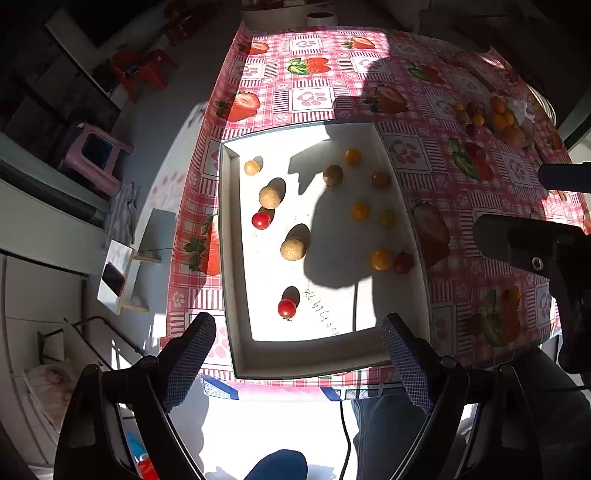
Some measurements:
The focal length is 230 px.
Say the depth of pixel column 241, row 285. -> approximately 25.5 centimeters
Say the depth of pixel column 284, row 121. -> approximately 30.9 centimeters
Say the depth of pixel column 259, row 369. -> approximately 22.6 centimeters
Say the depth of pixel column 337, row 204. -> approximately 26.4 centimeters
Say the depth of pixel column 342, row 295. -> approximately 24.0 centimeters
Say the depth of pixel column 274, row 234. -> approximately 26.4 centimeters
